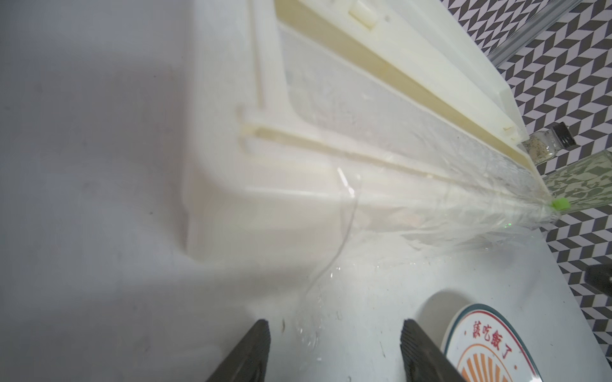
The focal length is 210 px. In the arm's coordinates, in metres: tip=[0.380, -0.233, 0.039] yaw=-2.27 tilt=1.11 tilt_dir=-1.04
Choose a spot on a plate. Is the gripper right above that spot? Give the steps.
Plate: at (483, 346)
Spot straight below the gripper: (289, 320)
Gap right in the picture ~ 0.194 m
Gap up in the picture ~ -0.017 m
Picture right, in the arm's axes = (cos(yaw), sin(yaw)) = (cos(-2.27), sin(-2.27)) = (-0.644, -0.765)
Picture up, in the arm's axes = (-sin(yaw), cos(yaw)) = (0.765, -0.644)
Move = gap right * picture right + gap up * picture up = 0.194 * (-0.644, -0.765) + (-0.017) * (0.765, -0.644) = (-0.138, -0.137) m
New position = tip + move = (0.380, -0.233) + (-0.138, -0.137) = (0.242, -0.370) m
Length of the move = sqrt((-0.138)**2 + (-0.137)**2) = 0.194 m
Lined up (within 0.02 m)? 0.194 >= 0.02, so no
